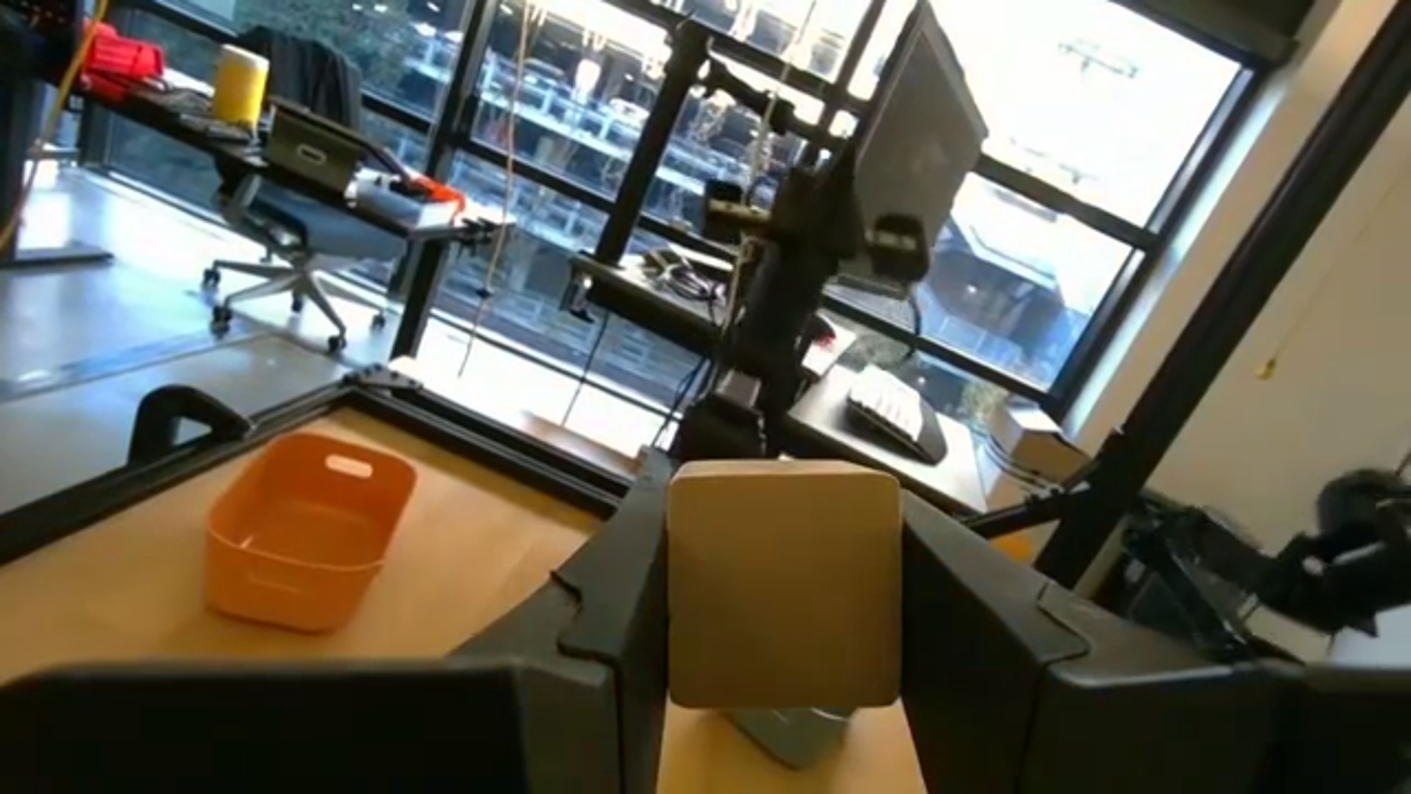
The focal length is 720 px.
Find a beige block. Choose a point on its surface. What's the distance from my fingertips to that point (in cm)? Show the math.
Where the fingertips would meet: at (778, 528), depth: about 11.0 cm
Beige block: at (781, 526), depth: about 8.9 cm
Forward = object depth - fingertip depth = 8.9 - 11.0 = -2.1 cm
Right of the fingertips: about -0.2 cm
Down from the fingertips: about -0.4 cm
Distance = sqrt(forward^2 + right^2 + down^2) = sqrt((-2.1)^2 + (-0.2)^2 + (-0.4)^2) = 2.1 cm
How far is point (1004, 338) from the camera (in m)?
3.56
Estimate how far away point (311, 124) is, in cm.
186.4
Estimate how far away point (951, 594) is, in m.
0.08
